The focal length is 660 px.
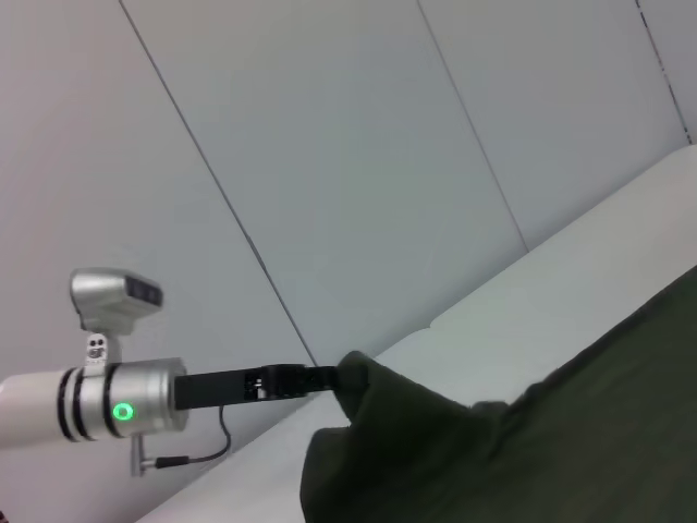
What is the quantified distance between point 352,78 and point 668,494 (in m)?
0.665

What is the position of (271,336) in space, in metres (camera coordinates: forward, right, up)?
(0.866, -0.109, -0.095)

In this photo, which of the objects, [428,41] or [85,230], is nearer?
[85,230]

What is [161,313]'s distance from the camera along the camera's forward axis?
2.648 ft

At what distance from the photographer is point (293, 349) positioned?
88.0 centimetres

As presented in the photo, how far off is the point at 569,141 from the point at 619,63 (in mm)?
166

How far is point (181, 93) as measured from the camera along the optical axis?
2.653ft

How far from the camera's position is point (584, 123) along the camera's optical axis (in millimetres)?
1072

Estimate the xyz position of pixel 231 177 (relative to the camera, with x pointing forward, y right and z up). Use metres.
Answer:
(0.838, -0.157, 0.111)

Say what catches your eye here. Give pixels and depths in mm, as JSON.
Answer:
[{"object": "navy green shirt", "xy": [523, 458], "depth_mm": 495}]

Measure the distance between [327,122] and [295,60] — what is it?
0.089m

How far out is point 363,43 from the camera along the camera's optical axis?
908 mm

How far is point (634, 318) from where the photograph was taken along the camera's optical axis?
2.075 feet

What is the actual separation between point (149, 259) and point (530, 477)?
521 mm

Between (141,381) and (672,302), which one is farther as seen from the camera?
(672,302)

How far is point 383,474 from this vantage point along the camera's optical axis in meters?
0.541

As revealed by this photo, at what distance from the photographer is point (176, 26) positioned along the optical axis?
80.4 cm
